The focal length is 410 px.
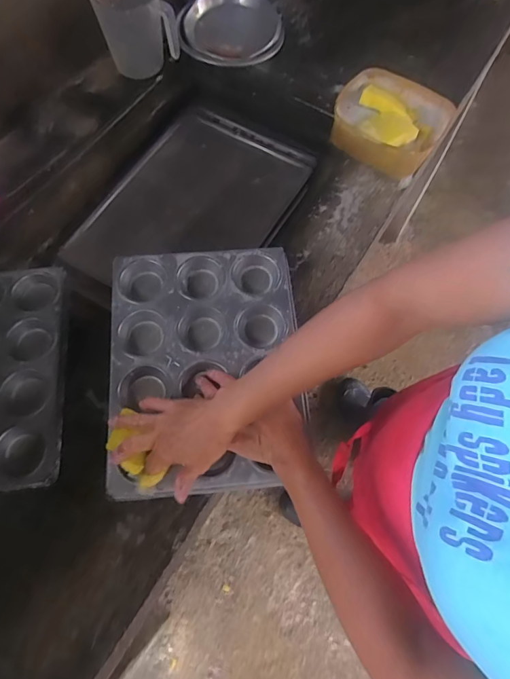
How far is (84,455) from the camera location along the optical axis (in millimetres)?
569

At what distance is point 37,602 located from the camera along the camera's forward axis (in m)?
0.500

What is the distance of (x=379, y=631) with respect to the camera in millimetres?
320

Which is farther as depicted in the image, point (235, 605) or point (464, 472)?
point (235, 605)

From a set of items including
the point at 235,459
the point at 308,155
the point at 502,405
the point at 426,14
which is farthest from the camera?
the point at 426,14

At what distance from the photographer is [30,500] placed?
55.2cm

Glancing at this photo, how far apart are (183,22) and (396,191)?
0.611m

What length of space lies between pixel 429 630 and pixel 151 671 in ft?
3.551

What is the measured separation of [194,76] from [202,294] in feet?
1.927

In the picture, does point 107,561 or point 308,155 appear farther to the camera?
point 308,155

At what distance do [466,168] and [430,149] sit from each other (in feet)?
4.278

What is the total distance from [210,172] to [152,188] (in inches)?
5.26

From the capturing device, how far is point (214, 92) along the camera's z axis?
0.911 m

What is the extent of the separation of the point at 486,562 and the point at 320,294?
48.8cm

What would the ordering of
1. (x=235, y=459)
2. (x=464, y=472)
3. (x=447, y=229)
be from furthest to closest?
(x=447, y=229) > (x=235, y=459) > (x=464, y=472)

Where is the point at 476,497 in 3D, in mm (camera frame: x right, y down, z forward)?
(131, 94, 242)

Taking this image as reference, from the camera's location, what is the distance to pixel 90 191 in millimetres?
849

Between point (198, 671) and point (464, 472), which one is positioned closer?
point (464, 472)

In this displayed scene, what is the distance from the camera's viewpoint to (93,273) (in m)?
0.777

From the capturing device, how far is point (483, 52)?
3.313ft

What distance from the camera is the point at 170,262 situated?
578 mm

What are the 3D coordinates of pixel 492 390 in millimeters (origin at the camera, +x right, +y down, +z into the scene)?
(141, 30, 242)

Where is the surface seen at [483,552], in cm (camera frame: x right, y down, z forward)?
(12.4, 11.6, 22.2)
